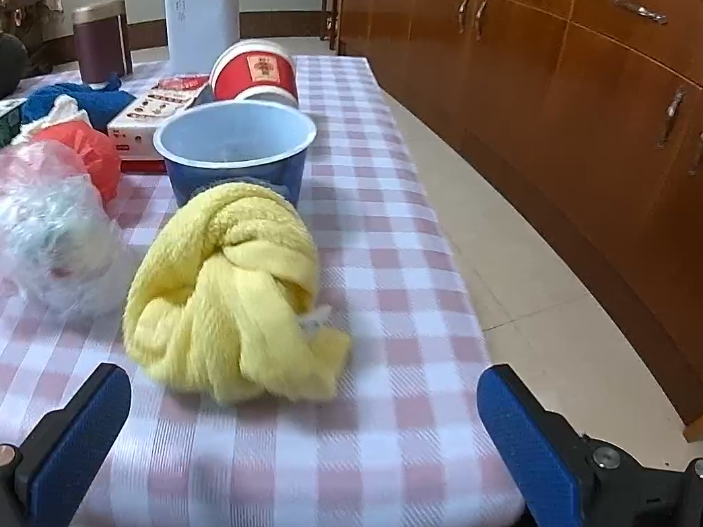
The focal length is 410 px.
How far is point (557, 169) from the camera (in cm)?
86.4
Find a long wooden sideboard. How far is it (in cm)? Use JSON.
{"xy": [648, 115], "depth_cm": 56.9}
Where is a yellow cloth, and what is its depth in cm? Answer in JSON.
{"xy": [222, 288], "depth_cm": 12.8}
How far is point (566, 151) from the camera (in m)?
0.821
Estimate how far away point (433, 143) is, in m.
1.343
